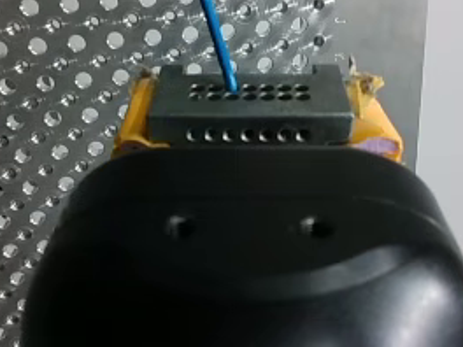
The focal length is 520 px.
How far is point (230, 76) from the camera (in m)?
0.12
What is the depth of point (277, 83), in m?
0.12
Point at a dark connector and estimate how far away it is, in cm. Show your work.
Position in the image: (248, 106)
Edges: (151, 106), (349, 106)
Size in the image = 349 - 151 = 198 px
Actual size ≈ 4.2 cm
Distance from the camera = focal length * actual size / size in the image = 520 * 4.2 / 198 = 11.0 cm
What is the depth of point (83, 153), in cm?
30.2
